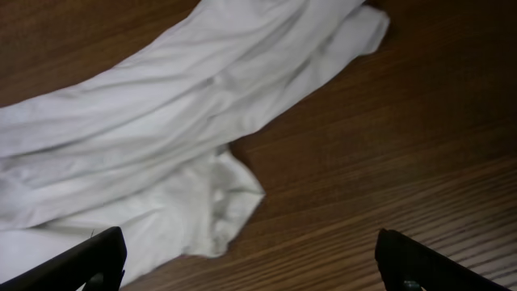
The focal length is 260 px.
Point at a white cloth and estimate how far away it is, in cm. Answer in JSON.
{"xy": [117, 158], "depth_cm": 26.7}
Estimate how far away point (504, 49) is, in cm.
25.4
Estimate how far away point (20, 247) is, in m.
0.261
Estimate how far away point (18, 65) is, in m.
0.295
